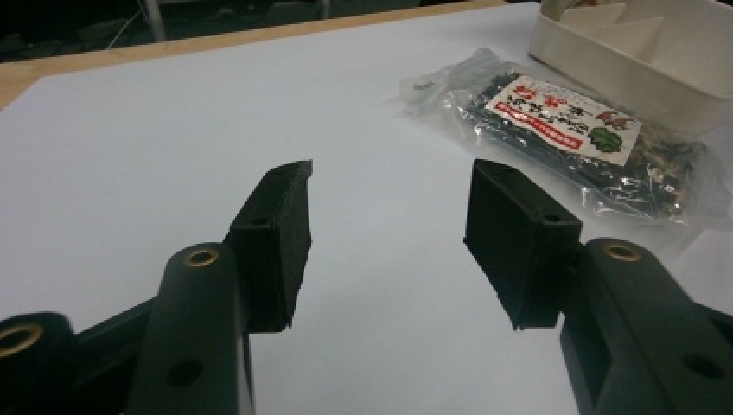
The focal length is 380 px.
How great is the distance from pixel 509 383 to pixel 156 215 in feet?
0.735

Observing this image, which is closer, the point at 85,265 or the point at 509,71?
the point at 85,265

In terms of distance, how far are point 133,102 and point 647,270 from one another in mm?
357

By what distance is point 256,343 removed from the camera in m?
0.186

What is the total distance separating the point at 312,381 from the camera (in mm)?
177

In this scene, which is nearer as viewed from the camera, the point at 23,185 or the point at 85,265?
the point at 85,265

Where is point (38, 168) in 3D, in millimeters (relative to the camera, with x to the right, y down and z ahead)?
(-218, -26, 247)

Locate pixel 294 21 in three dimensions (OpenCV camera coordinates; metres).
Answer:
(-0.400, -1.041, 2.086)

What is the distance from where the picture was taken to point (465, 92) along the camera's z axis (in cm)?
35.0

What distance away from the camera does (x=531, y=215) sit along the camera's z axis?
0.266 feet

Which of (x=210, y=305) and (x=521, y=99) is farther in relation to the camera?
(x=521, y=99)

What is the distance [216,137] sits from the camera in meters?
0.292

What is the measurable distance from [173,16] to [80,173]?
79.30 inches

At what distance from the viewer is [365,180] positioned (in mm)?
279

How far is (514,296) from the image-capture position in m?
0.088

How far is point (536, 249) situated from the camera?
0.080m

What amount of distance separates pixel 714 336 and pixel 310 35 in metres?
0.461
